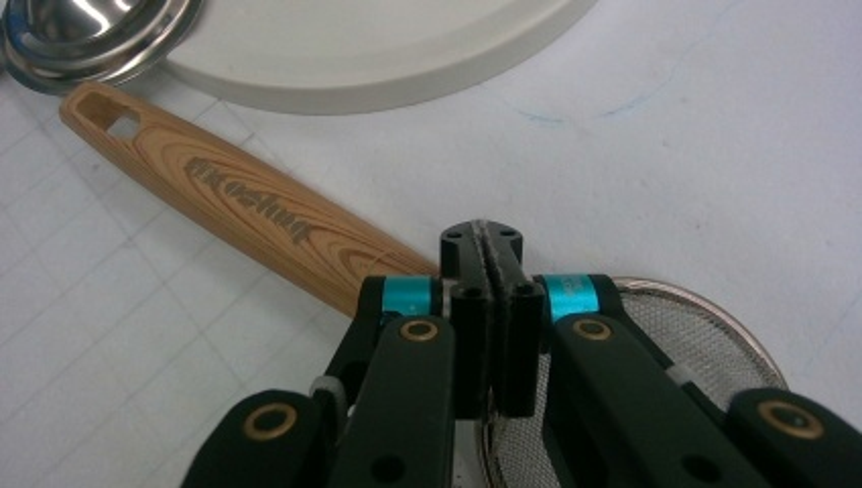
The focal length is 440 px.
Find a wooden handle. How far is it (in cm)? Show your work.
Position in the image: (244, 216)
Edge pixels: (220, 236), (263, 162)
Span in the image = √((263 - 220)² + (236 - 162)²) = 86 px
Real span ≈ 2.3 cm
Distance = focal length · real span / span in the image = 440 · 2.3 / 86 = 11.8 cm
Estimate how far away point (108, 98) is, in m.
0.128
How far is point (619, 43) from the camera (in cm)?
13.8
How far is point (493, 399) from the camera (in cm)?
8.0
